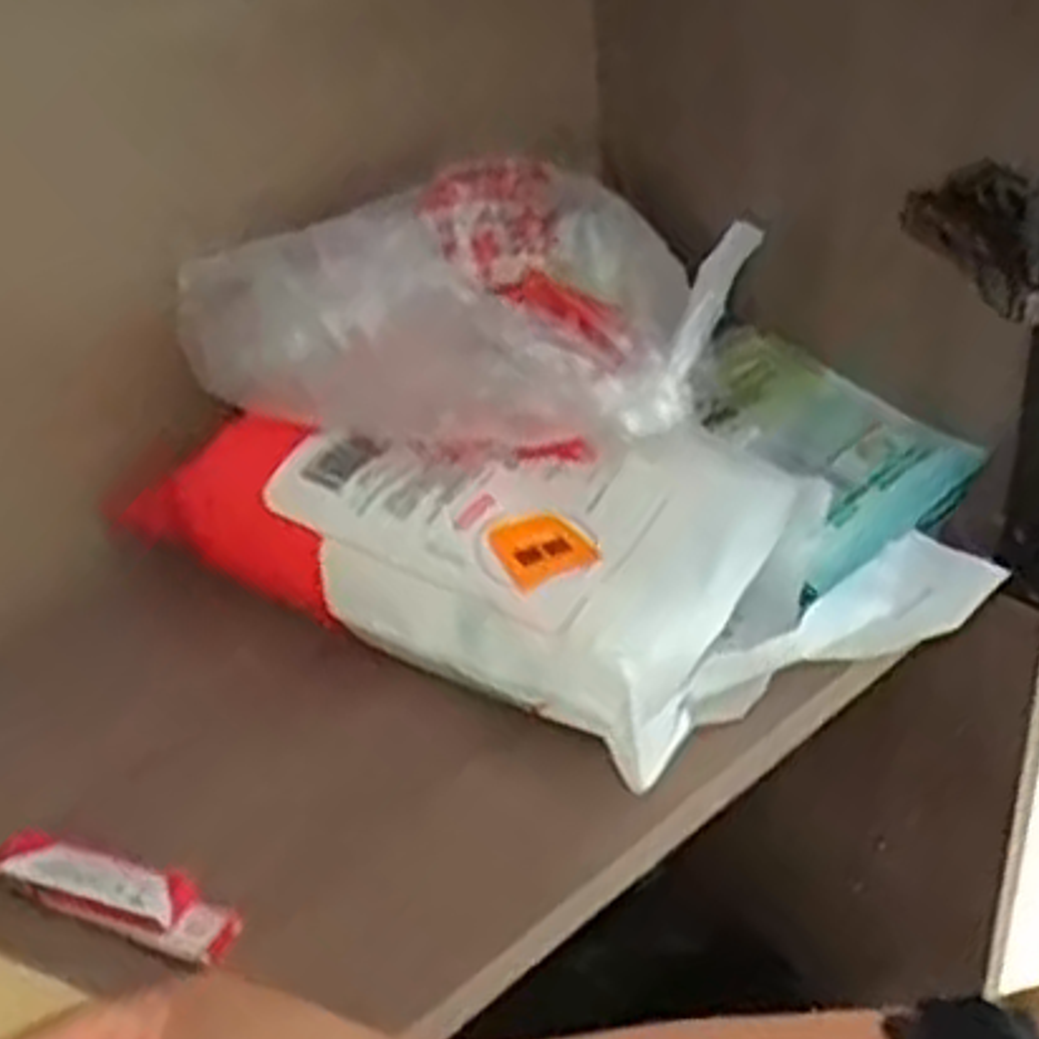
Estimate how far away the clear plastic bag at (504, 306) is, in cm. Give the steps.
Edges: (177, 276), (723, 313)
Actual span ≈ 21.6 cm
Span in the image = sqrt((723 - 177)^2 + (313 - 276)^2) = 547 px
Focal length ≈ 1580 px
Distance = focal length * actual span / span in the image = 1580 * 21.6 / 547 = 62.4 cm
